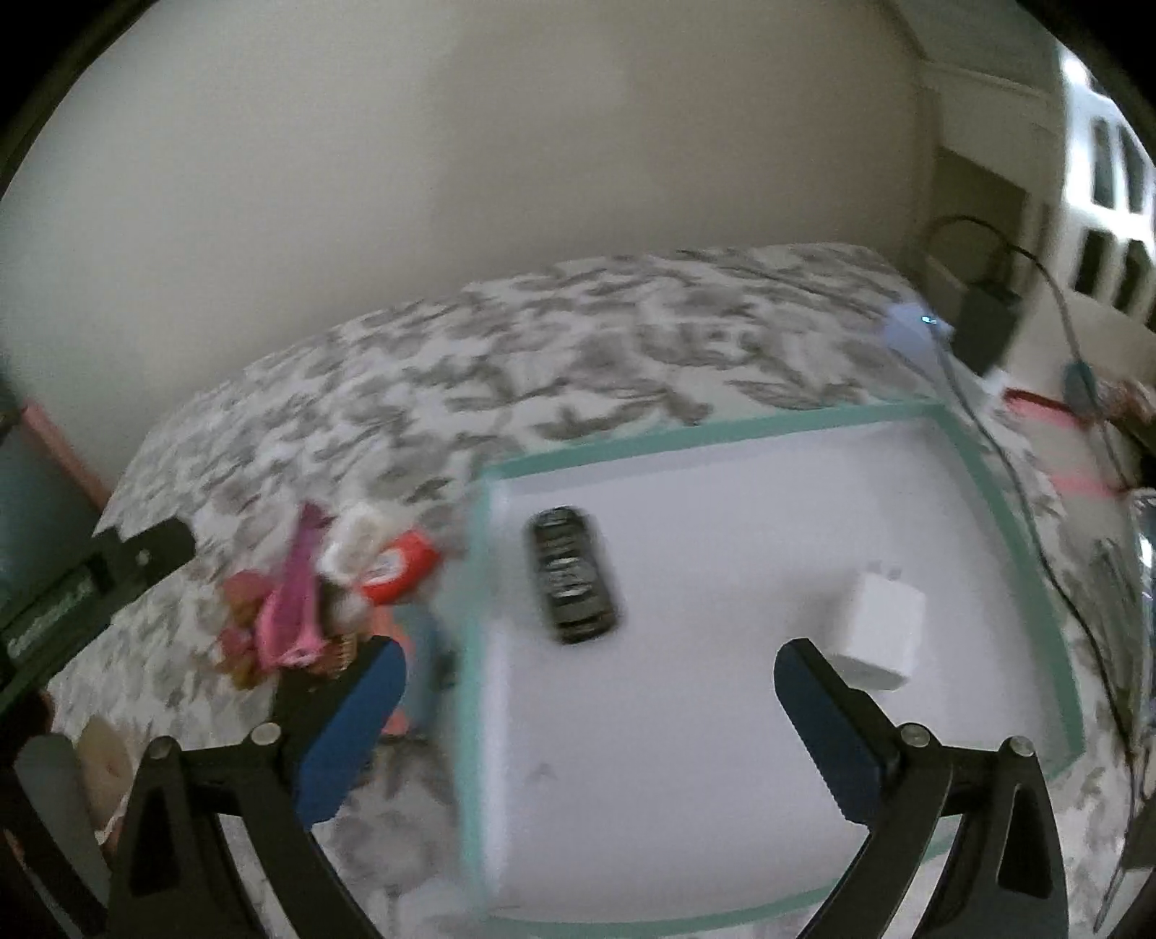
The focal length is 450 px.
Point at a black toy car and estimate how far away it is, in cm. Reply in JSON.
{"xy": [575, 575], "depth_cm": 19.6}
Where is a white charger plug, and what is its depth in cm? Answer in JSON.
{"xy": [878, 629], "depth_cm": 15.3}
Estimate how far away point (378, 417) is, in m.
0.347
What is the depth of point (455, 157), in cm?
37.3
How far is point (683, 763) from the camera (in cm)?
16.5
